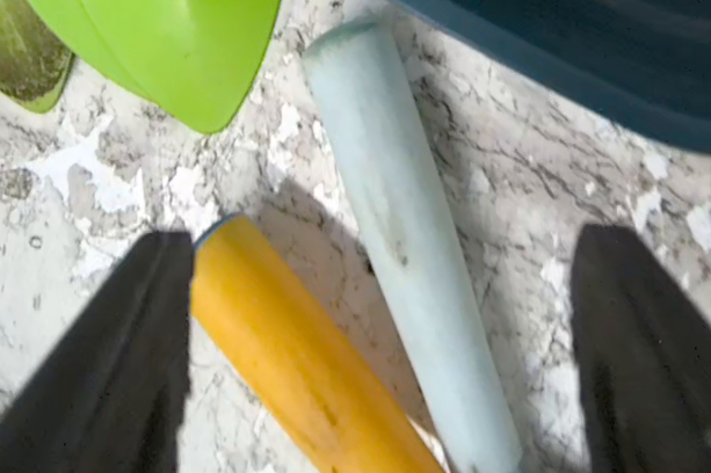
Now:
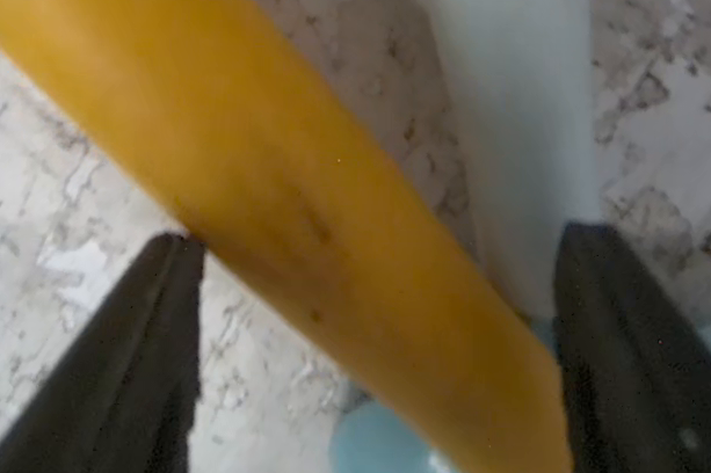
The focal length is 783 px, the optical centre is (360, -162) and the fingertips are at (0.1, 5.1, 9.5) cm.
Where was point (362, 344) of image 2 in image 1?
out of view
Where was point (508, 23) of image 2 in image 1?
[404, 299]
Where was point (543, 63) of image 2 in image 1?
[426, 322]
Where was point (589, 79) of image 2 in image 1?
[465, 334]
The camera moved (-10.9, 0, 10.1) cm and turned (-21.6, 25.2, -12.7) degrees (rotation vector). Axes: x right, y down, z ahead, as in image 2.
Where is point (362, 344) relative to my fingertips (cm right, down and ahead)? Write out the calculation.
Match in image 1: out of view, so can't triangulate
Depth by eye ≈ 9.4 cm
Right of the camera ≈ 0.0 cm
Down from the camera ≈ 5.7 cm
From the fingertips = (right, down, depth) − fingertips = (0.0, 5.7, 9.4) − (0.1, 5.1, 9.5) = (-0.1, 0.6, -0.1) cm
Between the fingers? yes
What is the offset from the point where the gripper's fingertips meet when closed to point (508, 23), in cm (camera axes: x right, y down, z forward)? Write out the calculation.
Match in image 1: (404, 299)
Lens distortion: small
Corrected for the turn = (404, 299) rotated by (21.6, -25.2, 12.7) degrees = (-9, -56)
Shift in x = -9 − 508 = -517 px
Pixels from centre = -9 − 360 = -369 px
Depth = (focal length × move right − pixels from centre × move ahead) / shift = (783 × (-10.9) − (-369) × 10.1) / (-517) = (-8534.7 − (-3726.9)) / (-517) = -4807.8 / (-517) = 9.3 cm
Right of the camera ≈ 1.8 cm
Down from the camera ≈ 2.0 cm
From the fingertips = (right, down, depth) − fingertips = (1.8, 2.0, 9.3) − (0.1, 5.1, 9.5) = (1.7, -3.1, -0.2) cm
Between the fingers? no
